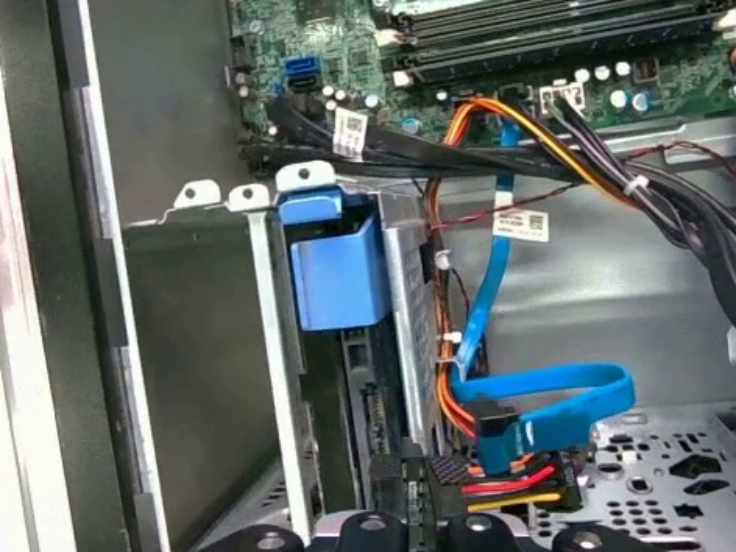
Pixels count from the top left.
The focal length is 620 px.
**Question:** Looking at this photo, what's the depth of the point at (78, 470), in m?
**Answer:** ~0.184 metres.

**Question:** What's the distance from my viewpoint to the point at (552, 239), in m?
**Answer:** ~0.314 metres.

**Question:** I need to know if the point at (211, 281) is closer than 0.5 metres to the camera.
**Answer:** Yes.

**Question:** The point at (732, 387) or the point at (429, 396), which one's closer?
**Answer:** The point at (429, 396).

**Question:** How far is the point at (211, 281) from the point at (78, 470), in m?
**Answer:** ~0.109 metres.

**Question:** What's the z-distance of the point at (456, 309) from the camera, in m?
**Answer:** ~0.292 metres.

